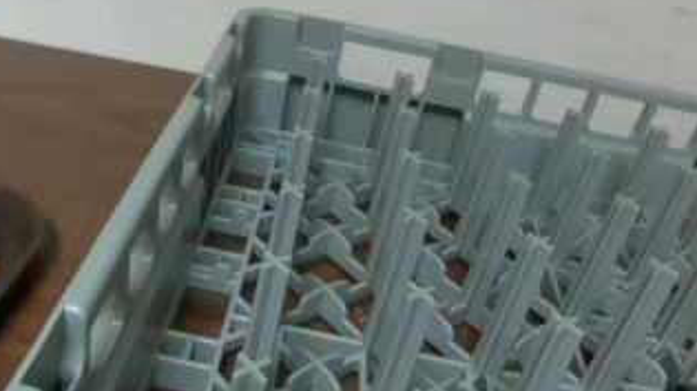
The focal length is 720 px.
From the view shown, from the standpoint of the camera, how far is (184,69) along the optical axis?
60.1 cm

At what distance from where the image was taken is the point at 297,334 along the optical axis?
324 millimetres

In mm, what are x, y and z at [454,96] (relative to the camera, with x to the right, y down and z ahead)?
(68, -65, 478)

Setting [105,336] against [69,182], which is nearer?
[105,336]

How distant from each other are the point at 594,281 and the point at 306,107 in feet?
0.630

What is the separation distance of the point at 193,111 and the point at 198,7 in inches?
11.18

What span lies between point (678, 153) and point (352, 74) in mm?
217

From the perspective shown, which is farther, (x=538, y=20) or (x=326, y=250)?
(x=538, y=20)

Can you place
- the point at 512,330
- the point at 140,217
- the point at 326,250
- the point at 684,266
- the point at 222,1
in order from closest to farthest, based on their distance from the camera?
the point at 140,217, the point at 512,330, the point at 326,250, the point at 684,266, the point at 222,1

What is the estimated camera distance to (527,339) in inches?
14.34

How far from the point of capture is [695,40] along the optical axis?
59.4 centimetres

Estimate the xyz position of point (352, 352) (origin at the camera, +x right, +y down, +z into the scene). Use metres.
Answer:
(0.001, 0.072, 0.332)

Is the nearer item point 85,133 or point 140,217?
point 140,217

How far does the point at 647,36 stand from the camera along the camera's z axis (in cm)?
59.2

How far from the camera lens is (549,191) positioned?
466mm

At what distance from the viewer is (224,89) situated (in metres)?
0.392

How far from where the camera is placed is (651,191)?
459mm

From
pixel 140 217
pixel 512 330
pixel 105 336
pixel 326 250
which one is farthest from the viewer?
pixel 326 250

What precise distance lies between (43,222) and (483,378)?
0.788 ft

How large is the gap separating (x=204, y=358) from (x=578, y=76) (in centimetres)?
31.2

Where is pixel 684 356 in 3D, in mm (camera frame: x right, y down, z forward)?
(178, 86, 400)

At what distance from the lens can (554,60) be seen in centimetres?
60.0

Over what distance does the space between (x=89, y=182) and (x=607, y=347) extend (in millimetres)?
302
